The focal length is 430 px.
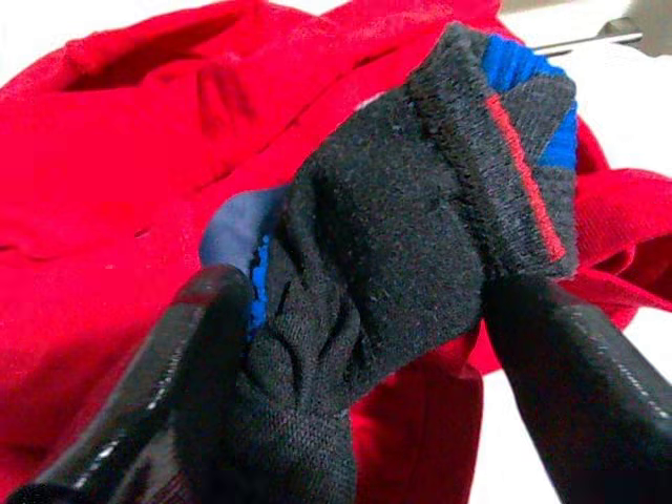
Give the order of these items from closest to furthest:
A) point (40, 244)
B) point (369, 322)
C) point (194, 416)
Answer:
1. point (194, 416)
2. point (369, 322)
3. point (40, 244)

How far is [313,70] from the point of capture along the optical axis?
15.0 centimetres

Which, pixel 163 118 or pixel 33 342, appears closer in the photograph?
pixel 33 342

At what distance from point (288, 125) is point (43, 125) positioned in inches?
3.34

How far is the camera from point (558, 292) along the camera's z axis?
81 millimetres

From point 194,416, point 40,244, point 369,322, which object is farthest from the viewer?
point 40,244

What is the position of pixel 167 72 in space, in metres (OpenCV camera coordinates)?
(-0.063, -0.065, 0.160)

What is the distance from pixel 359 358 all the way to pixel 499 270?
1.41 inches

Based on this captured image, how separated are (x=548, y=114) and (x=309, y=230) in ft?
0.196

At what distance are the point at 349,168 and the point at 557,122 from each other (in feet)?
0.156

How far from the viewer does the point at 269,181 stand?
0.140 m

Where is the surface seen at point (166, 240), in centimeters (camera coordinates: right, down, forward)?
(-5.0, -0.2, 12.6)

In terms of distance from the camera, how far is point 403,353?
94 millimetres

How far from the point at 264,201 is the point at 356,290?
47mm

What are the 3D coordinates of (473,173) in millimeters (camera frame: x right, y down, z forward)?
(29, -15, 91)

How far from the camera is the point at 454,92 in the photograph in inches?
3.57

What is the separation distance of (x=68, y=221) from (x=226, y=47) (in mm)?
85

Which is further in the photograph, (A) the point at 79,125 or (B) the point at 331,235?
(A) the point at 79,125

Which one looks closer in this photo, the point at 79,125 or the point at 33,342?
the point at 33,342

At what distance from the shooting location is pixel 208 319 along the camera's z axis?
7.1 centimetres

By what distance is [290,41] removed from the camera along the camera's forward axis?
0.150 m

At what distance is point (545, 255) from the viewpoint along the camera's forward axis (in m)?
0.092

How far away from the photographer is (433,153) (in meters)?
0.095
